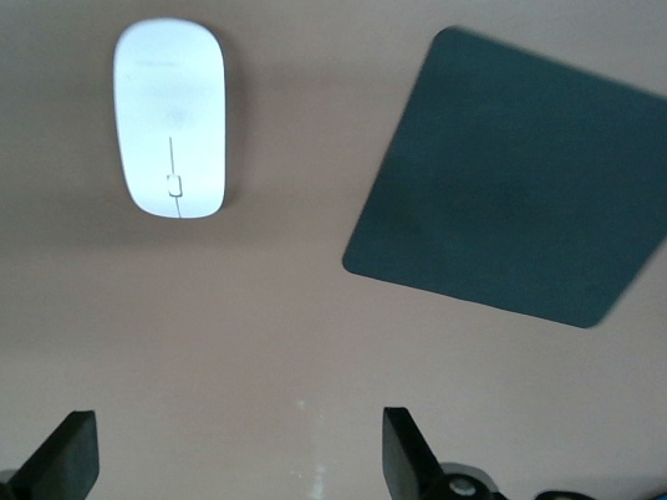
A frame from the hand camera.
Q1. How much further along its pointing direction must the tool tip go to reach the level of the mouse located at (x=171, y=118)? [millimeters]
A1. Roughly 104 mm.

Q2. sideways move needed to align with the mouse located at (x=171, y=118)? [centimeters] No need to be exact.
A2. 4 cm to the left, approximately.

